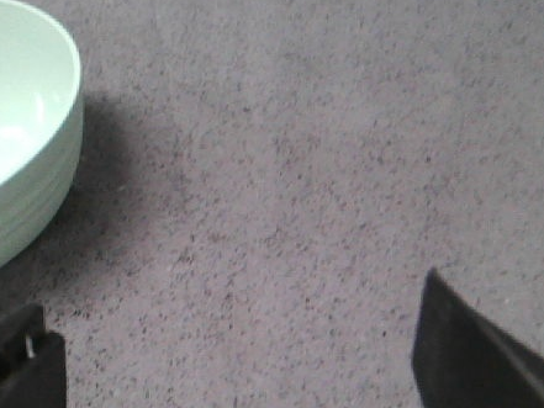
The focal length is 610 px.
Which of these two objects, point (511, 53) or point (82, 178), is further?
point (511, 53)

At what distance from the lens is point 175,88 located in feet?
1.439

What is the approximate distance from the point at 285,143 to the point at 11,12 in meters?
0.185

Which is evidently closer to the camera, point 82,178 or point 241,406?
point 241,406

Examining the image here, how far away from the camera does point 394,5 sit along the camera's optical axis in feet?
1.675

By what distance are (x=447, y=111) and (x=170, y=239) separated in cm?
20.9

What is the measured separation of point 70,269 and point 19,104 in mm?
119

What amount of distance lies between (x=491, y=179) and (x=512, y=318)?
0.314 feet

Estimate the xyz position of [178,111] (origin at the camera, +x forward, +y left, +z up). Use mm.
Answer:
(421, 66, 65)

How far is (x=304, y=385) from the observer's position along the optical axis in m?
0.293

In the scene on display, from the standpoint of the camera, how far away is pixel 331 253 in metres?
0.343

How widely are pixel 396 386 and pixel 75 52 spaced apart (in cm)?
22.8

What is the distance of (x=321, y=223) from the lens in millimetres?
357

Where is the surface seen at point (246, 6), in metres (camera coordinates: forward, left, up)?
(0.510, 0.022, 0.168)

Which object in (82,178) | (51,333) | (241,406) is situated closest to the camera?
(51,333)

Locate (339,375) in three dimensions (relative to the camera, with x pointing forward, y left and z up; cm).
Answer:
(29.7, -3.2, -8.1)

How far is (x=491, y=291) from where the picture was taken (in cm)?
32.9

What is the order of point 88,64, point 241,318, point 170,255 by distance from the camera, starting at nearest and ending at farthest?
1. point 241,318
2. point 170,255
3. point 88,64

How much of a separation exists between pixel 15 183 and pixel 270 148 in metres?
0.183

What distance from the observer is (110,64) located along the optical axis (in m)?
0.456

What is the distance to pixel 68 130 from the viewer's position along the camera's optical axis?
0.280 metres

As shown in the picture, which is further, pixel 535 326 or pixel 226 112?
pixel 226 112

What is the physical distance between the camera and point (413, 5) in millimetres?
510
